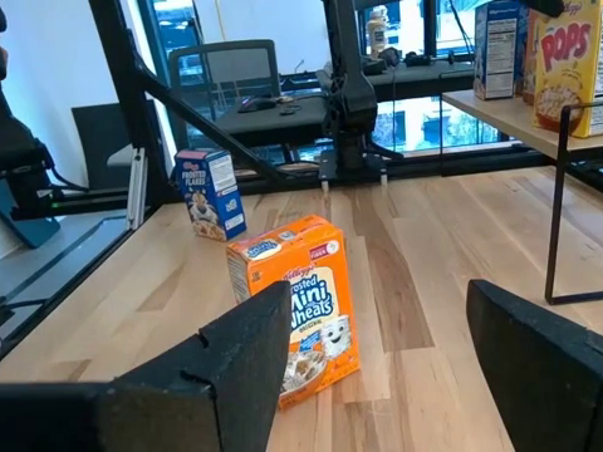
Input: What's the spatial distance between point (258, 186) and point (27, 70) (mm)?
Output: roughly 3295 millimetres
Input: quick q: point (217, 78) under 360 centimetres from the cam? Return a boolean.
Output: true
